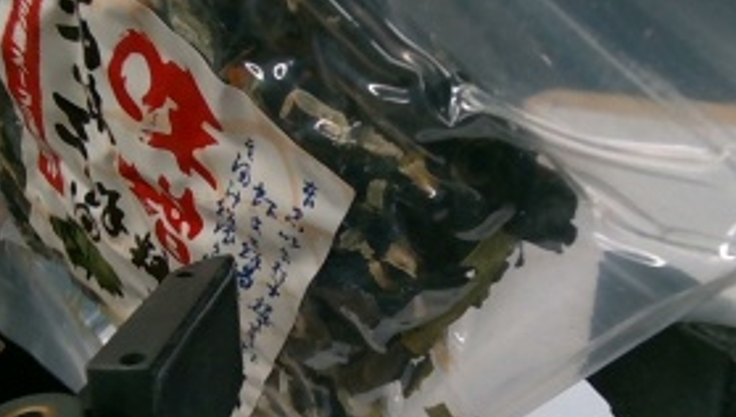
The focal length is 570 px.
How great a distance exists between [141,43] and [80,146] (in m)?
0.040

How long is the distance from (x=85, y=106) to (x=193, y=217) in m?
0.042

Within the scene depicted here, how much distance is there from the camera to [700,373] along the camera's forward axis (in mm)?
70

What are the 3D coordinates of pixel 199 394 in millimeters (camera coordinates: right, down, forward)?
(-23, 26, 77)

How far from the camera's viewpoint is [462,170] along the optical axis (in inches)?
4.17

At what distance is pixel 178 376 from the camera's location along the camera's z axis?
69 mm

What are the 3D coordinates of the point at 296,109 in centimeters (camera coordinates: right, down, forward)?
(-1.4, -1.9, 11.6)

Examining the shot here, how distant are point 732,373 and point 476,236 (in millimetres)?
50

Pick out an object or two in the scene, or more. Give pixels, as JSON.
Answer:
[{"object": "bag", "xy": [404, 199]}]

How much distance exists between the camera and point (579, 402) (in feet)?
0.840

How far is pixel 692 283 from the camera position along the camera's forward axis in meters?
0.073

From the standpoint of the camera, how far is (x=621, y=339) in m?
0.079

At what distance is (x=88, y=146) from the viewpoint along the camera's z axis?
0.499 ft

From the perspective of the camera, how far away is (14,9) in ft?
0.488

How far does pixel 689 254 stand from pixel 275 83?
8.0 centimetres
